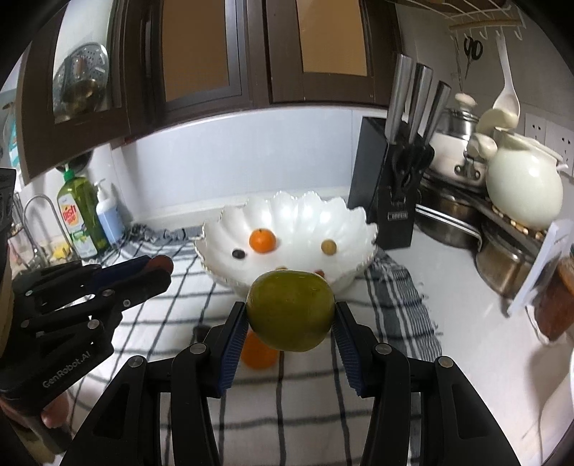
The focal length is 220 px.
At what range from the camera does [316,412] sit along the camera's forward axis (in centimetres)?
17.1

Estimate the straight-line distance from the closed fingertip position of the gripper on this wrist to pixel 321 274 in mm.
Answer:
203

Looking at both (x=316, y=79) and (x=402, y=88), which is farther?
(x=316, y=79)

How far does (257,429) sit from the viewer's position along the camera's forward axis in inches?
6.21

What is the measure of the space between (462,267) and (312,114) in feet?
1.42

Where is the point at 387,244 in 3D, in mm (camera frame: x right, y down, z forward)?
(178, -4, 378)

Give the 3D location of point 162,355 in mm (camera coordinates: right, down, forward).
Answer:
(-166, 140, 227)

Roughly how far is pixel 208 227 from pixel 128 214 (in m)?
0.33

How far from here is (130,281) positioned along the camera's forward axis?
107 mm

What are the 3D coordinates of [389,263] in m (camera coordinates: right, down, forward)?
(0.165, 0.028, 0.344)

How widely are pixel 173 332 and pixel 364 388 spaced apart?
0.28m

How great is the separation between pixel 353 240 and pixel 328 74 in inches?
16.05

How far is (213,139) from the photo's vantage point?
41.9 cm

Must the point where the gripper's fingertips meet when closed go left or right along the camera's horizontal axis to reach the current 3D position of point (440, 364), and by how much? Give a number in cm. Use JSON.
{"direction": "right", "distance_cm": 5.6}

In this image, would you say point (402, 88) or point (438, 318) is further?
point (438, 318)

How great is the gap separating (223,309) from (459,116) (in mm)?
539

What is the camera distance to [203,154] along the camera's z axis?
436mm

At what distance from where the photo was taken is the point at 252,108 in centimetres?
45.0

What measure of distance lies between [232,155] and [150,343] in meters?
0.40

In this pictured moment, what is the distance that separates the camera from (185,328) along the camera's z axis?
0.872ft

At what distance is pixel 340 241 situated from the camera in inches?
15.09

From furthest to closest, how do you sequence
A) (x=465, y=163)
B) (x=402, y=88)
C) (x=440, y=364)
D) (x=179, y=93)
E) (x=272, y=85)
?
(x=179, y=93)
(x=272, y=85)
(x=465, y=163)
(x=402, y=88)
(x=440, y=364)

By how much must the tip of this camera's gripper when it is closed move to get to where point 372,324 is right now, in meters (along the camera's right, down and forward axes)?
(0.104, 0.063, 0.127)

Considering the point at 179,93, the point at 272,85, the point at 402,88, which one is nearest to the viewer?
the point at 402,88

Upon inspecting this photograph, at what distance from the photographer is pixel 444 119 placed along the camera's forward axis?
1.014 feet

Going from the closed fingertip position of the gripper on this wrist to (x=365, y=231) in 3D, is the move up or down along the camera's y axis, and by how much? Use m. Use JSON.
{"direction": "up", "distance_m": 0.061}

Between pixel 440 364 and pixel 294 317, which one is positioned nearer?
pixel 440 364
